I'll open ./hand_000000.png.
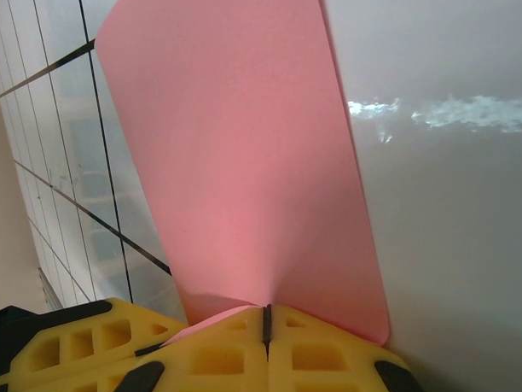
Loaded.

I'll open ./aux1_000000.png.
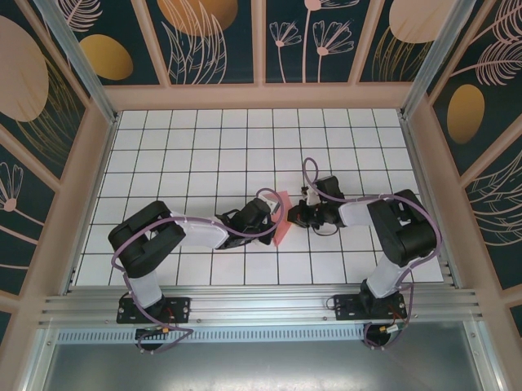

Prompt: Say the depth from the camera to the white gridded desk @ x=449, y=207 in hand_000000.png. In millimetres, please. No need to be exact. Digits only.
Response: 55

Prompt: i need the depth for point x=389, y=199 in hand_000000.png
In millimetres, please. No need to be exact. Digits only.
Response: 62

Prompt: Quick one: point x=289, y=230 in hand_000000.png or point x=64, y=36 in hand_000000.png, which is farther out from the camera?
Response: point x=64, y=36 in hand_000000.png

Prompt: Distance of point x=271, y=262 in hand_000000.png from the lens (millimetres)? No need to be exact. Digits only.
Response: 92

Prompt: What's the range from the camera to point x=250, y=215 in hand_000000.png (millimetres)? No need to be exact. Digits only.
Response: 94

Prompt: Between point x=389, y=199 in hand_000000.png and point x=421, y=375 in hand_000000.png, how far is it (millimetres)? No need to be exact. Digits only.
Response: 35

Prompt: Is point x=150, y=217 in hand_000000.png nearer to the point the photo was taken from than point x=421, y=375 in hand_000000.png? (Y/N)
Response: N.

